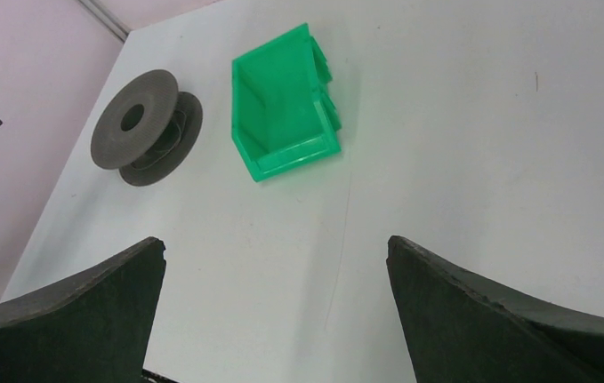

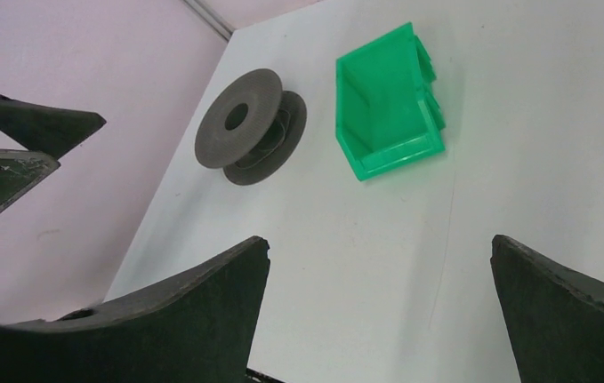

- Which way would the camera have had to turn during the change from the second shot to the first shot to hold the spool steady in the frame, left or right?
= left
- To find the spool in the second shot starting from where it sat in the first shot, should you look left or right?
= right
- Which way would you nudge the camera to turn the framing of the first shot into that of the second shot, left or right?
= left
